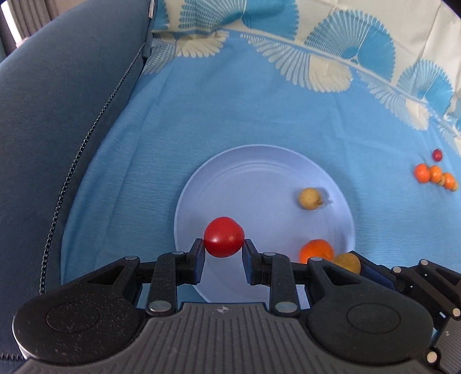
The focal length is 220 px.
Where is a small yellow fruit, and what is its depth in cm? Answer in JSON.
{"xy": [310, 198], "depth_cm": 22.5}
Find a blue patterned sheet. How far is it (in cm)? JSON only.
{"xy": [230, 100], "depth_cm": 29.9}
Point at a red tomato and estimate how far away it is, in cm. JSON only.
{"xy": [224, 236], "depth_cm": 13.7}
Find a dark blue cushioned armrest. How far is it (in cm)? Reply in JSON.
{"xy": [58, 115], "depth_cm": 16.2}
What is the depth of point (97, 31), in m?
0.195
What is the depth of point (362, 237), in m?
0.230
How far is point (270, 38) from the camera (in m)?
0.359
